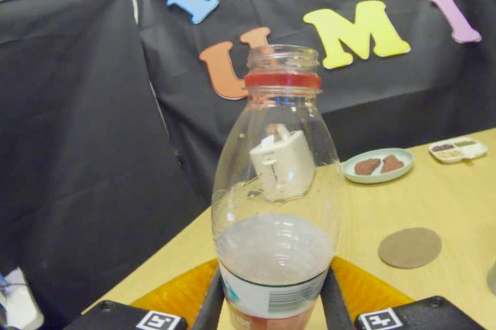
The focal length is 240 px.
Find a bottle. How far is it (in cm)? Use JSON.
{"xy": [278, 186], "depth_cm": 8.6}
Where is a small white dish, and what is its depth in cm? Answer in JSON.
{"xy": [377, 177], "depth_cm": 48.1}
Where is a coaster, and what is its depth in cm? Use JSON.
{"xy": [410, 247], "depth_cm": 27.2}
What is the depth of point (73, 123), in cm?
62.3
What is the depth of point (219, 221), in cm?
9.7
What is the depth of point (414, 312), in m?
0.062
